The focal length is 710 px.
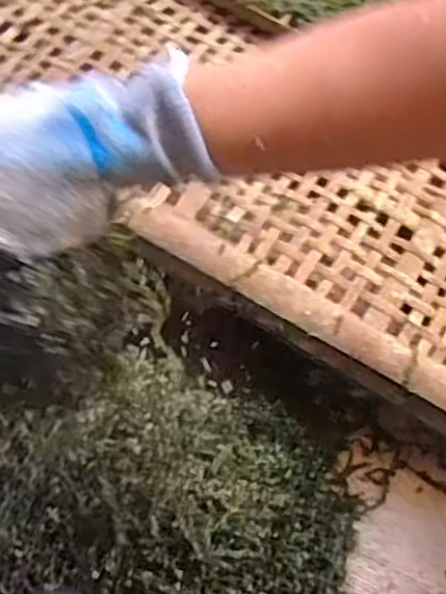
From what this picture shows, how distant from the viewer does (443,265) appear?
0.65m

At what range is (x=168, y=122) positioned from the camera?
0.31 m

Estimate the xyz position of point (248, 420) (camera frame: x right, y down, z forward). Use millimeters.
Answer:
(25, 113, 643)

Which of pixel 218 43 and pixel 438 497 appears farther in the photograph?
pixel 218 43

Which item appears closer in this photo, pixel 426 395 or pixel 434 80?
pixel 434 80

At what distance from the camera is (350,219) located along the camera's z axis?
665mm

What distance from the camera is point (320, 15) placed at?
0.75 metres

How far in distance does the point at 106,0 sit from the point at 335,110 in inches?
20.37

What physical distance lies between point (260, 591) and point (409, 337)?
0.841 feet

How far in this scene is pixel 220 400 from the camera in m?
0.64

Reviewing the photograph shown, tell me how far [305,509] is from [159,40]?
0.49 metres

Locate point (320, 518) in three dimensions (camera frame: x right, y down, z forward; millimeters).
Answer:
(90, 203, 638)

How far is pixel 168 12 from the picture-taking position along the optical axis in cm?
76.1

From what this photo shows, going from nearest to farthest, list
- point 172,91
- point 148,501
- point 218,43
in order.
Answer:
point 172,91 → point 148,501 → point 218,43

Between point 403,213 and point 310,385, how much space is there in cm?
19.4

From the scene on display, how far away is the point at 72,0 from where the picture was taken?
2.492ft

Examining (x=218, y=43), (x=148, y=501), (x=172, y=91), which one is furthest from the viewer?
(x=218, y=43)

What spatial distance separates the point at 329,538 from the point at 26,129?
0.47m

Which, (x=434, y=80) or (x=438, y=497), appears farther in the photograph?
(x=438, y=497)

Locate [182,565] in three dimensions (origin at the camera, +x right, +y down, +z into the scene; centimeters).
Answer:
(-3.0, 21.4, 56.7)

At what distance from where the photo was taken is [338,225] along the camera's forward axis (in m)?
0.66

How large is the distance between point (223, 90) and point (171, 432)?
344 millimetres

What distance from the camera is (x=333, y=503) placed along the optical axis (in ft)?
2.12
